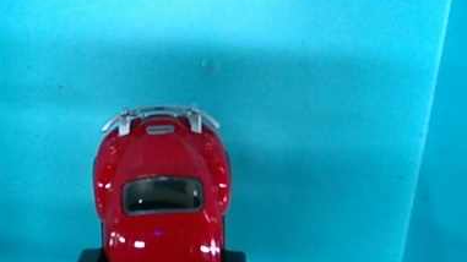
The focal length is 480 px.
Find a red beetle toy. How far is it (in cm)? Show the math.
Position in the image: (162, 181)
Edge pixels: (106, 252), (221, 252)
Size in pixels = 221 − 106 = 115 px
True size ≈ 3.4 cm
Depth = focal length × true size ÷ size in pixels = 480 × 3.4 ÷ 115 = 14.2 cm
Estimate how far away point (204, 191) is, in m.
0.143
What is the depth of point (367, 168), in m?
0.241
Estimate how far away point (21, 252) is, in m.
0.247
